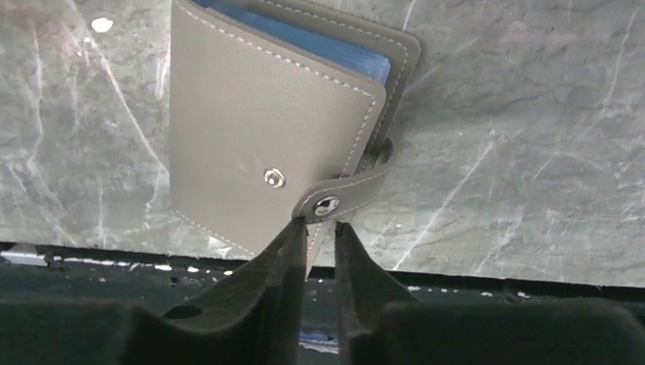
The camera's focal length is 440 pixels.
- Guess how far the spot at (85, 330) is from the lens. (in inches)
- 1.3 inches.
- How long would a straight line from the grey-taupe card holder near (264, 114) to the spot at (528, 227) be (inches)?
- 5.2 inches.
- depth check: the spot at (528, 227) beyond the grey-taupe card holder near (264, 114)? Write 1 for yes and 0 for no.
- 1
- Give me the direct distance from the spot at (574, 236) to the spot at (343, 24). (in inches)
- 5.5 inches.
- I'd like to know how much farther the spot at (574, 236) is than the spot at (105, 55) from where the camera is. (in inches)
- 1.0 inches.
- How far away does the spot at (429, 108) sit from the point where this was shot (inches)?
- 6.4 inches.
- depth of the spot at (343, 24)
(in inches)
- 5.7 inches.
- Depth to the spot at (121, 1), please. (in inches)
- 6.0 inches.
